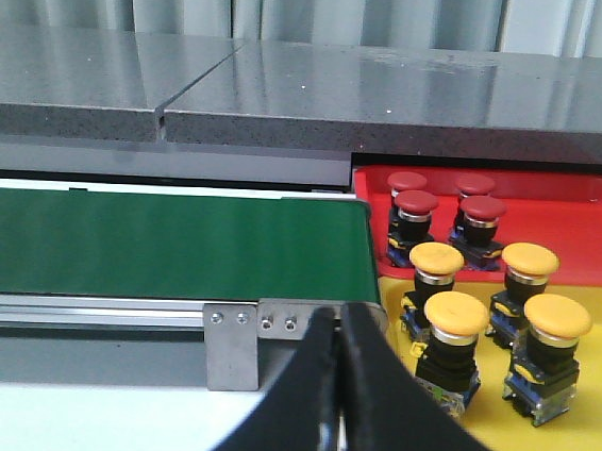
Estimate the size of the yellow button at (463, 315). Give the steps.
Real size ≈ 3.7 cm
Edge pixels: (426, 306), (488, 321)
Size in the image = sqrt((488 - 426)^2 + (321 - 306)^2) = 64 px
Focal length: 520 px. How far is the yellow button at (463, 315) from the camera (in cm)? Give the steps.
Depth = focal length * real size / size in the image = 520 * 3.7 / 64 = 30.1 cm
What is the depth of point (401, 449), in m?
0.064
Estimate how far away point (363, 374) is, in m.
0.083
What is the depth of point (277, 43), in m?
1.111
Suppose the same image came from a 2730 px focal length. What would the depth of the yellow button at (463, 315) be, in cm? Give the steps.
Depth = focal length * real size / size in the image = 2730 * 3.7 / 64 = 157.8 cm
